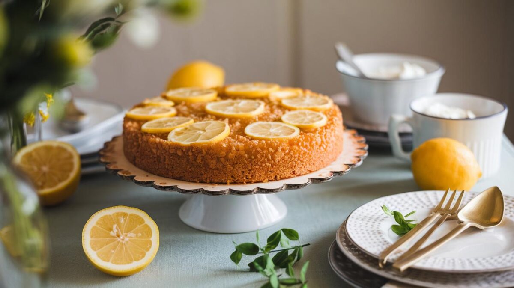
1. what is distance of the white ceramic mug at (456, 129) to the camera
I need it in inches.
Roughly 35.3 inches
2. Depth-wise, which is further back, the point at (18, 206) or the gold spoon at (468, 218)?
The gold spoon at (468, 218)
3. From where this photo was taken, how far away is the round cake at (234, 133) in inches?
Roughly 32.1 inches
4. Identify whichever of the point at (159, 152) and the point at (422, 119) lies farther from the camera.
The point at (422, 119)
